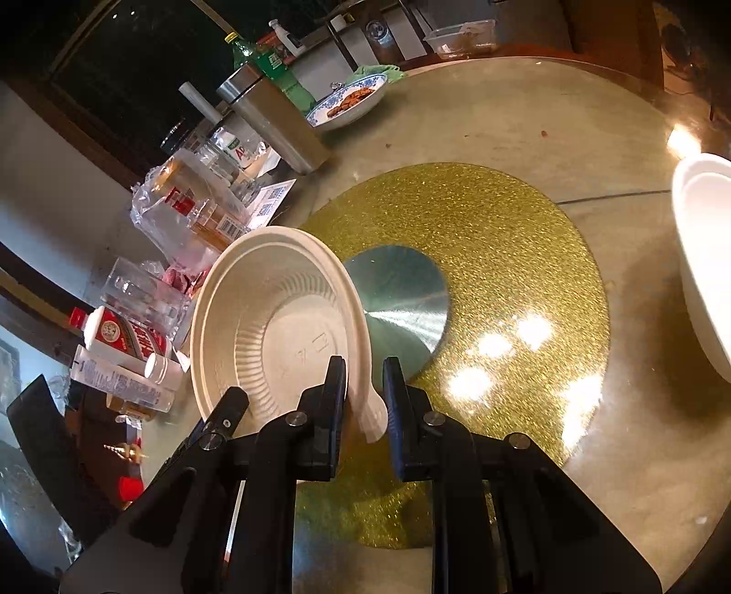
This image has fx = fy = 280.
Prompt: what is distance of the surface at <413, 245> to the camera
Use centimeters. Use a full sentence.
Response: The surface at <413, 245> is at a depth of 21.0 centimeters.

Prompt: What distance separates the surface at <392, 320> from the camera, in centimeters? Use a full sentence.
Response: Seen from the camera, the surface at <392, 320> lies at a depth of 18.6 centimeters.

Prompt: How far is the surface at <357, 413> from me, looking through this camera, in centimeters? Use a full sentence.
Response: The range from the camera to the surface at <357, 413> is 10.2 centimeters.

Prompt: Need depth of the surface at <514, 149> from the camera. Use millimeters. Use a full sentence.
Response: Along the camera's viewing axis, the surface at <514, 149> is 223 millimeters out.

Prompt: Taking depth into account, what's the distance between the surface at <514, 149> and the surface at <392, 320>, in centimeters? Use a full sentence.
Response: The vector from the surface at <514, 149> to the surface at <392, 320> has a length of 21.5 centimeters.

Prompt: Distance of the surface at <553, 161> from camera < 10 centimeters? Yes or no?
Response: no

